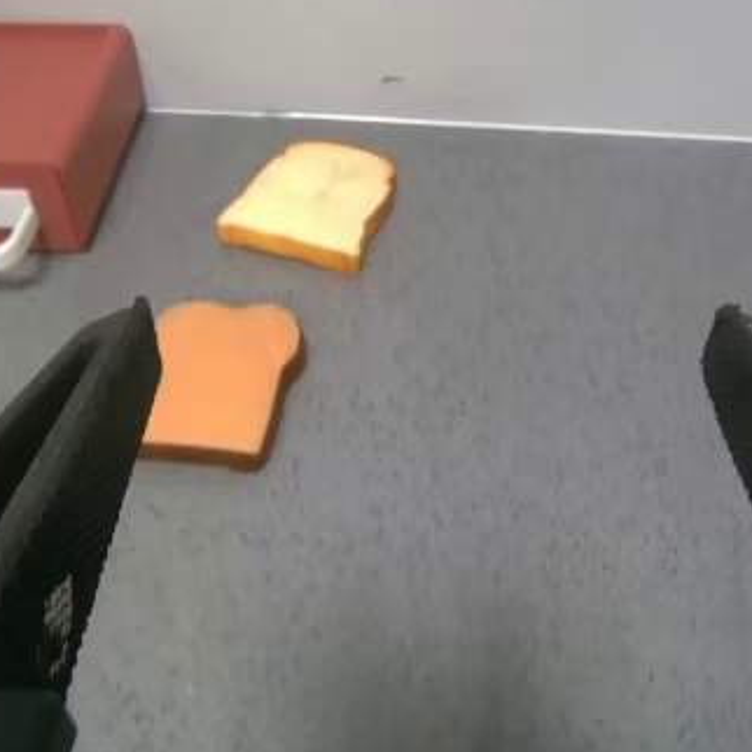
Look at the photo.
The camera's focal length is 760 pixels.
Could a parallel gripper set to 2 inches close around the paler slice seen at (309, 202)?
No.
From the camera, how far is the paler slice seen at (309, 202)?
512 millimeters.
